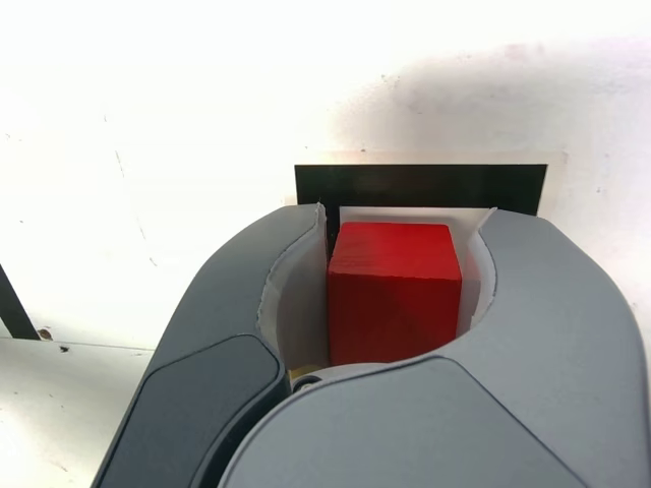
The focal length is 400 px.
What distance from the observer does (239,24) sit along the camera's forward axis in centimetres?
14.1

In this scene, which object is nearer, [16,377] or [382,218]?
[382,218]

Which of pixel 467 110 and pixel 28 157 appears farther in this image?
pixel 28 157

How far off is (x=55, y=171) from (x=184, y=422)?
16.9cm

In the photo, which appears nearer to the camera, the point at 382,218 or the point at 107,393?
the point at 382,218

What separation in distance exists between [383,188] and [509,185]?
4.8 centimetres

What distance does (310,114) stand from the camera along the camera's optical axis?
15.3 centimetres

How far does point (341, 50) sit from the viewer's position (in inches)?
5.53

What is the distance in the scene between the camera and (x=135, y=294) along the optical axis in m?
0.21

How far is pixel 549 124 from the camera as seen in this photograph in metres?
0.14

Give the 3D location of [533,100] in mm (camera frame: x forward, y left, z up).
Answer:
(139, -74, 51)

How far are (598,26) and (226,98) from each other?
130 mm

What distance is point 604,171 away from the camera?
147 mm

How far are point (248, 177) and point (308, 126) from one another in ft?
0.11

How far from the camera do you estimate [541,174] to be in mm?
150

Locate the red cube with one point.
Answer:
[394,290]

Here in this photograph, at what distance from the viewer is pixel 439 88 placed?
142mm

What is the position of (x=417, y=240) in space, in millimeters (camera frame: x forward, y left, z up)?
(148, -35, 2)
